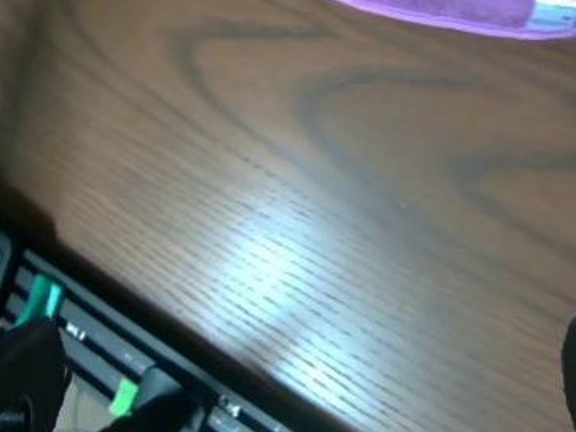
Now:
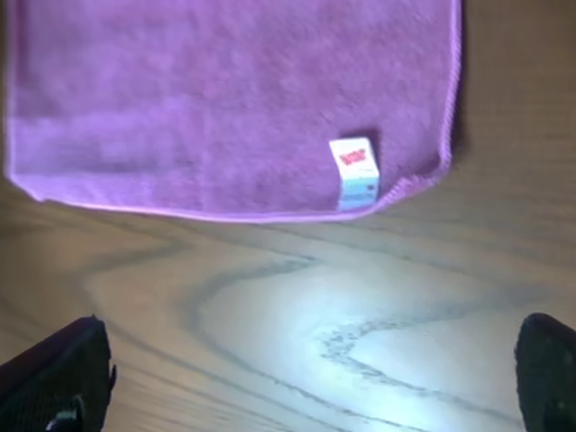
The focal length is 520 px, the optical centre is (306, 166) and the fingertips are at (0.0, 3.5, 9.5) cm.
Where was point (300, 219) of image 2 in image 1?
[476, 30]
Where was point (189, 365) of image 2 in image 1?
[283, 154]
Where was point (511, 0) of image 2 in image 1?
out of view
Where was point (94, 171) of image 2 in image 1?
out of view
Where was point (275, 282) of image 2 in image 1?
[414, 92]
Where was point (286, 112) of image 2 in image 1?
out of view
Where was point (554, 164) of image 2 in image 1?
out of view
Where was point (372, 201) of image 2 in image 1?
[567, 28]
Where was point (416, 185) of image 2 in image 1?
out of view
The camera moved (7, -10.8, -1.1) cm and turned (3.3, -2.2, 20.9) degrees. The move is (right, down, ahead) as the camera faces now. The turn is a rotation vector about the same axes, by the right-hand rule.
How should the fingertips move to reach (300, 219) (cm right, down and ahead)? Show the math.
In image 1: (476, 30)
Lens distortion: small
With the camera's turn undone = (476, 30) rotated by (-3.3, 2.2, -20.9) degrees = (441, 5)
Parallax in y = 5 - 219 = -214 px
Pixels from centre = 5 - 166 = -161 px
Depth = (focal length * move down - pixels from centre * move ahead) / parallax = (520 * (-10.8) - (-161) * (-1.1)) / (-214) = (-5616 - 177.1) / (-214) = -5793.1 / (-214) = 27.1 cm
Right of the camera = (x - centre x) * depth / focal length = (300 - 306) * 27.1 / 520 = -0.3 cm
Down from the camera = (y - centre y) * depth / focal length = (219 - 166) * 27.1 / 520 = 2.8 cm
From the fingertips = (right, down, depth) - fingertips = (-0.3, 2.8, 27.1) - (0.0, 3.5, 9.5) = (-0.3, -0.7, 17.6) cm
Is that point where the fingertips would close? no
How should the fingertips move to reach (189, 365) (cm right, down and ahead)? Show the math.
In image 1: (283, 154)
Lens distortion: small
With the camera's turn undone = (283, 154) rotated by (-3.3, 2.2, -20.9) degrees = (305, 189)
Parallax in y = 189 - 365 = -176 px
Pixels from centre = 189 - 166 = 23 px
Depth = (focal length * move down - pixels from centre * move ahead) / parallax = (520 * (-10.8) - 23 * (-1.1)) / (-176) = (-5616 - (-25.3)) / (-176) = -5590.7 / (-176) = 31.8 cm
Right of the camera = (x - centre x) * depth / focal length = (189 - 306) * 31.8 / 520 = -7.2 cm
Down from the camera = (y - centre y) * depth / focal length = (365 - 166) * 31.8 / 520 = 12.2 cm
From the fingertips = (right, down, depth) - fingertips = (-7.2, 12.2, 31.8) - (0.0, 3.5, 9.5) = (-7.2, 8.7, 22.3) cm
Is that point where the fingertips would close? no
